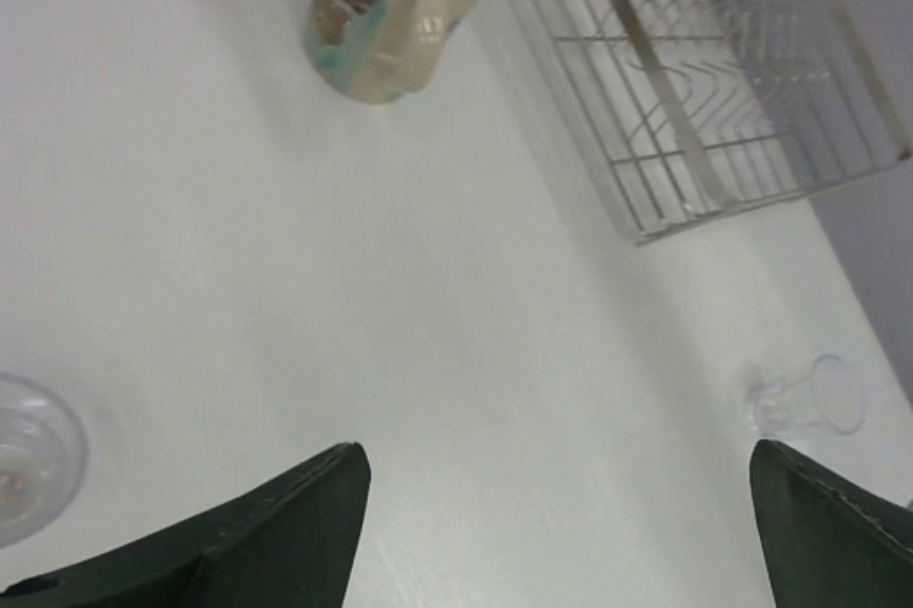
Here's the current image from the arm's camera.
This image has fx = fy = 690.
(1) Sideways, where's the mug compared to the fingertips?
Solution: 0.092 m left.
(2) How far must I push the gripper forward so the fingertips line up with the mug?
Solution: Roughly 0.305 m.
